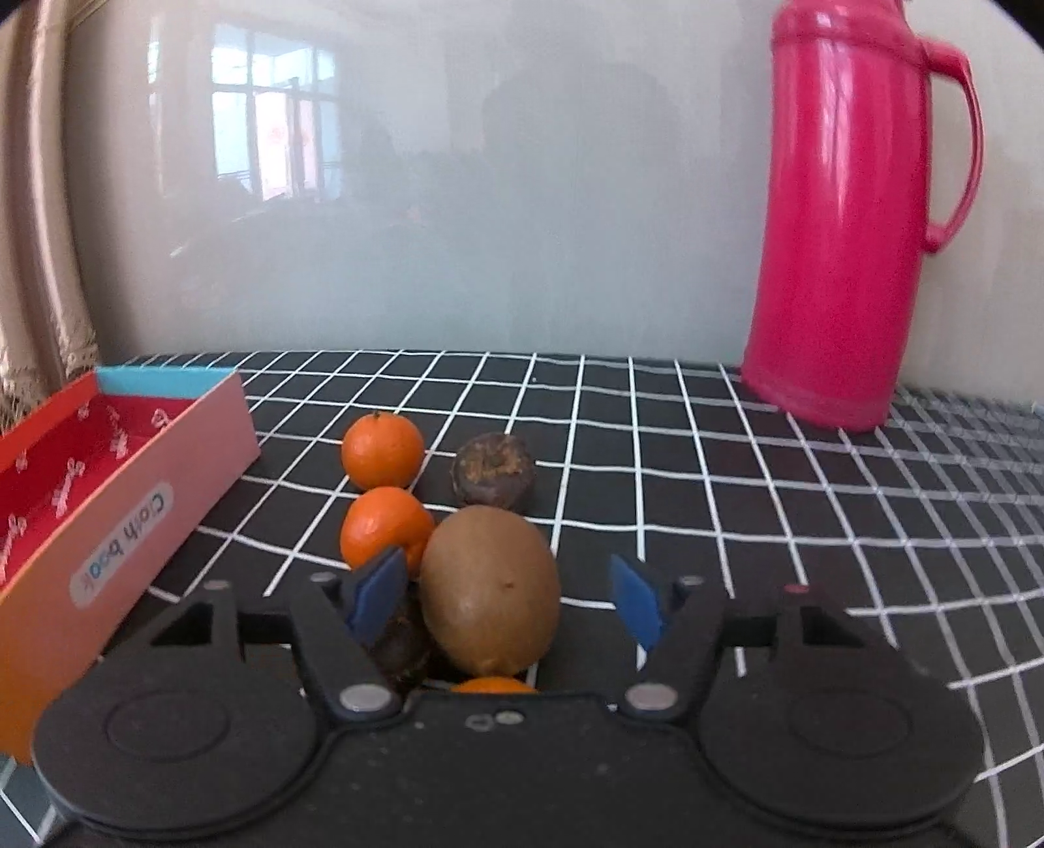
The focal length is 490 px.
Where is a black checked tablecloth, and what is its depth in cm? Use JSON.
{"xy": [718, 496], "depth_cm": 24.2}
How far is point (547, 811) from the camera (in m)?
0.04
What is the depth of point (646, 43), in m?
0.28
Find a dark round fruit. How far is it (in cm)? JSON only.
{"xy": [494, 471], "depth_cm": 22.7}
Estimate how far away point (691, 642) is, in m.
0.07
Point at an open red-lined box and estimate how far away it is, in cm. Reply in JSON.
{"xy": [164, 477], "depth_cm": 19.1}
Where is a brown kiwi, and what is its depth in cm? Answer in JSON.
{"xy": [490, 591], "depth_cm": 14.4}
